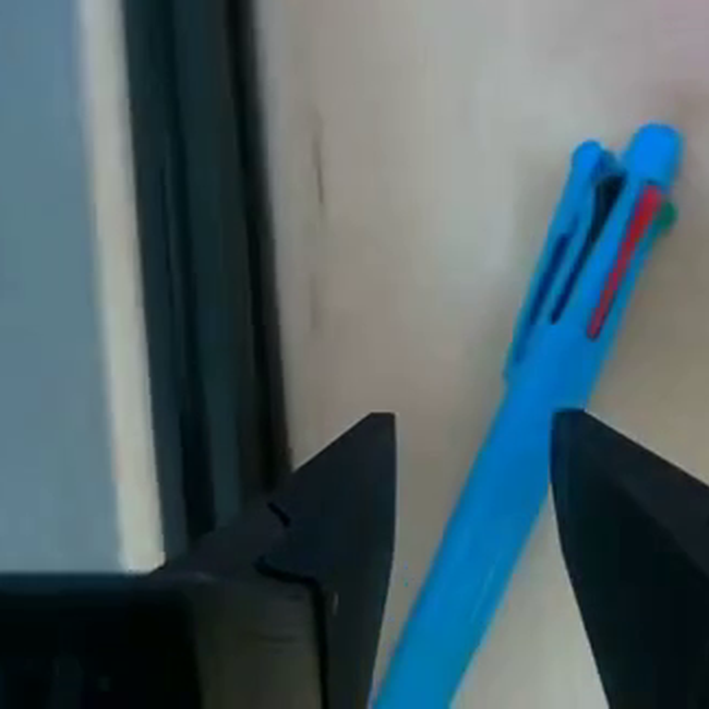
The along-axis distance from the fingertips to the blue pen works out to 21 mm.
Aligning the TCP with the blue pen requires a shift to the right.
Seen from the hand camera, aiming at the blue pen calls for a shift up.
